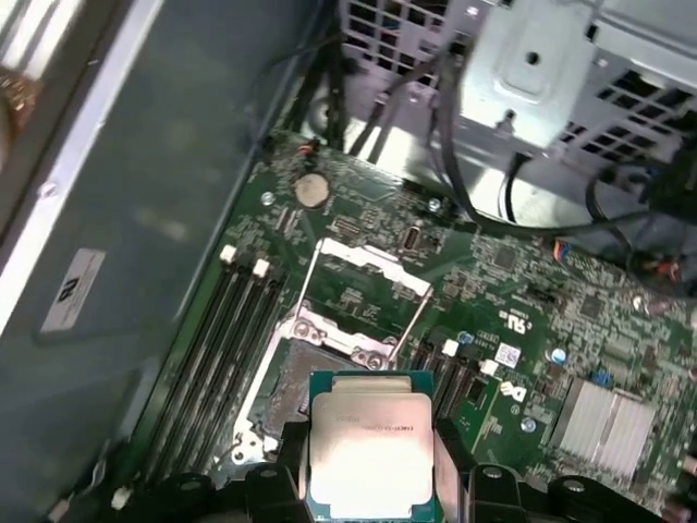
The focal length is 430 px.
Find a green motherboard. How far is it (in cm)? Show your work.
Position in the image: (562, 376)
Edge pixels: (192, 299), (663, 495)
Size in the image = sqrt((663 - 192)^2 + (495 - 299)^2) = 510 px
True size: about 29.8 cm
Distance from the camera = focal length * true size / size in the image = 430 * 29.8 / 510 = 25.1 cm
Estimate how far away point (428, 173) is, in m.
0.278
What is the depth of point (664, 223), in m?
0.256
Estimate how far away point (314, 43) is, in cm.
25.2
